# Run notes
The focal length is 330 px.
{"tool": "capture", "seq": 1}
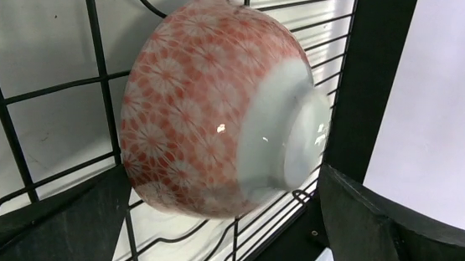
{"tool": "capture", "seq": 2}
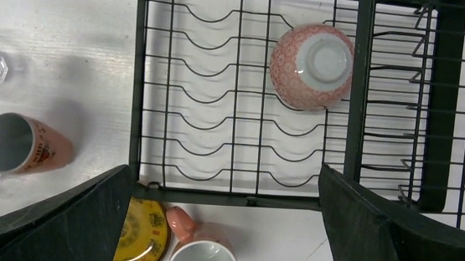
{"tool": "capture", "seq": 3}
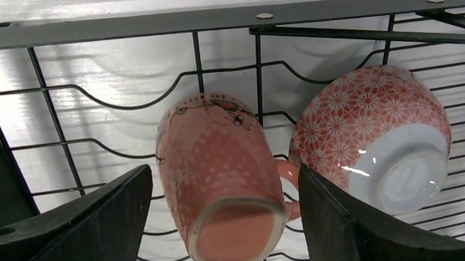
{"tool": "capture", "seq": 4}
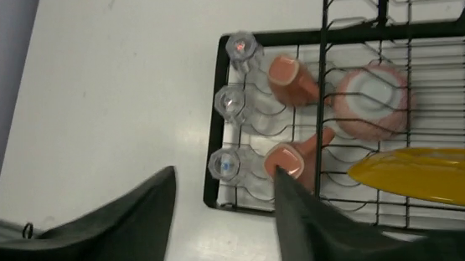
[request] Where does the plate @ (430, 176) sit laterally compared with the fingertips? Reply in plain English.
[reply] Best guess: 11.8 centimeters to the right.
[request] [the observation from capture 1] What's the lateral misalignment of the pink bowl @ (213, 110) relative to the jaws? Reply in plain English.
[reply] Should be 0.3 centimeters to the left.
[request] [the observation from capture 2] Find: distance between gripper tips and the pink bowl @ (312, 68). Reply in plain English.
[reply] The pink bowl @ (312, 68) is 27.8 centimeters away.
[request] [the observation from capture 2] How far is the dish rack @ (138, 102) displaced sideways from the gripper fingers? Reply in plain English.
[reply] 11.9 centimeters to the left.
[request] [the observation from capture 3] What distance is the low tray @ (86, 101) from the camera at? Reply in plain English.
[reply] It's 20.2 centimeters away.
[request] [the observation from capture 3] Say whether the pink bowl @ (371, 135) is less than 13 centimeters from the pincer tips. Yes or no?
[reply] yes
